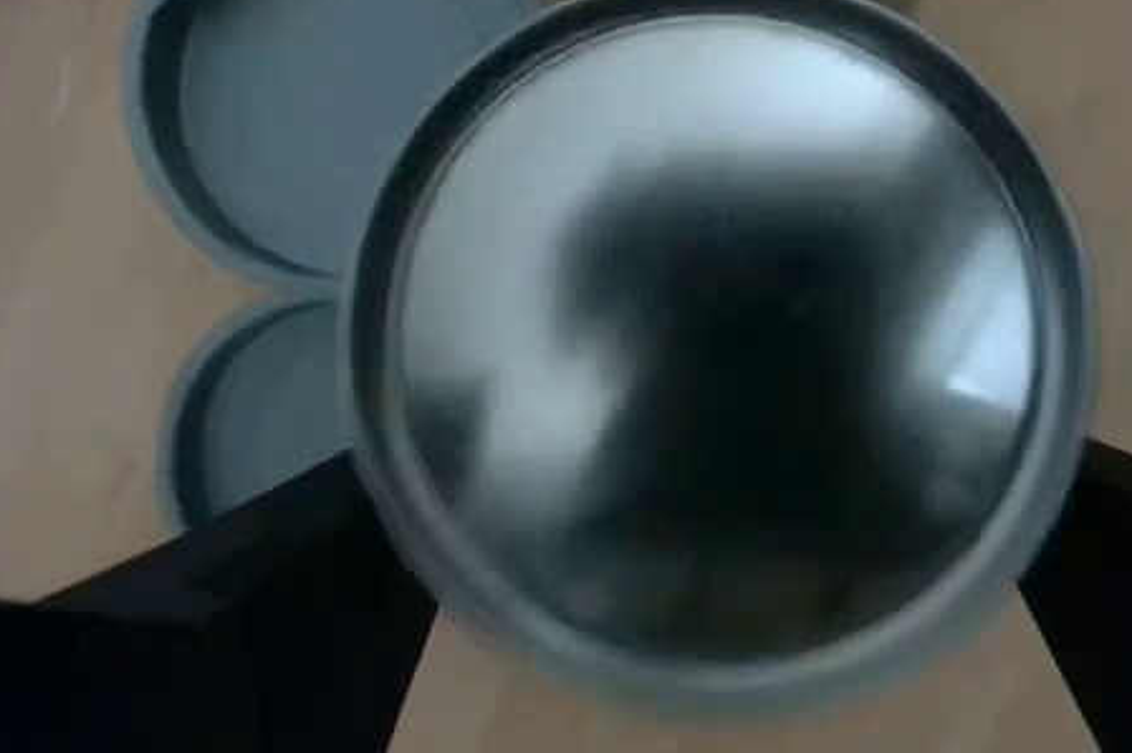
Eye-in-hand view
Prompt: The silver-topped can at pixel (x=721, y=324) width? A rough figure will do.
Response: roughly 7 centimetres

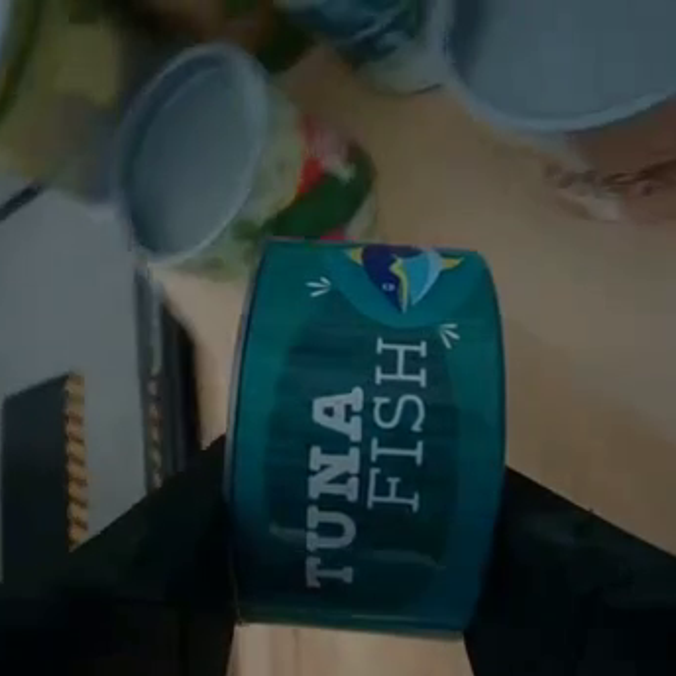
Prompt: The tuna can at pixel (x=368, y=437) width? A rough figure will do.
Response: roughly 3 centimetres

